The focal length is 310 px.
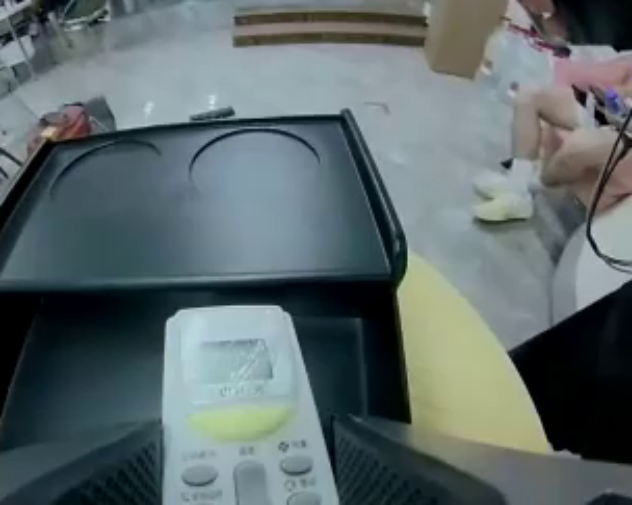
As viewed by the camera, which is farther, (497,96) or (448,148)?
(497,96)

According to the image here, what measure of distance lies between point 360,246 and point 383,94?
2202 mm

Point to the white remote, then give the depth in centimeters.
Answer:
(244, 418), 8.4 centimeters

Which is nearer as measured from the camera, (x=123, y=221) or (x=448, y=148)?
(x=123, y=221)

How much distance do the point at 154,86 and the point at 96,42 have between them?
1580 mm

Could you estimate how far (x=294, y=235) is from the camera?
0.162 m

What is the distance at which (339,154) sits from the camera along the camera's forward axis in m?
0.205

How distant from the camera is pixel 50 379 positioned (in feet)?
0.472

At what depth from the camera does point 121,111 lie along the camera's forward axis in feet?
5.836

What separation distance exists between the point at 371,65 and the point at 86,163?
2.642 m

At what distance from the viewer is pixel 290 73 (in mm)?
2143

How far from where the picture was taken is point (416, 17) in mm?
2734

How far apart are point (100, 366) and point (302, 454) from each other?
149mm

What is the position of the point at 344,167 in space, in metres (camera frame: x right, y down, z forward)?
(0.018, -0.053, 0.199)

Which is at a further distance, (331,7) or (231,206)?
(331,7)

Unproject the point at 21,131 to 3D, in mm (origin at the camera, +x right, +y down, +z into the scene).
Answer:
(-2099, -953, 1613)

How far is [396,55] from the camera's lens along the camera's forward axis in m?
2.521

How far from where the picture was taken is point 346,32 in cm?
253.4
